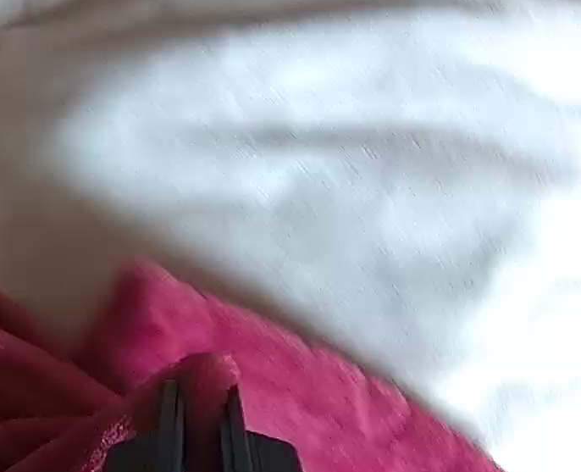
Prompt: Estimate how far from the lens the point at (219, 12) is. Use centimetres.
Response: The camera is 25.4 cm from the point at (219, 12).

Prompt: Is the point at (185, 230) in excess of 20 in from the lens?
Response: nope

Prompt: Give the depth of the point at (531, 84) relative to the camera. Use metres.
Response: Around 0.241 m.

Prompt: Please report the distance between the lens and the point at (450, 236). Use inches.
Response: I'd say 8.7 in.

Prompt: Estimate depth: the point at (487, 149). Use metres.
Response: 0.232 m, roughly.

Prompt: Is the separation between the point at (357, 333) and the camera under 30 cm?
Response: yep

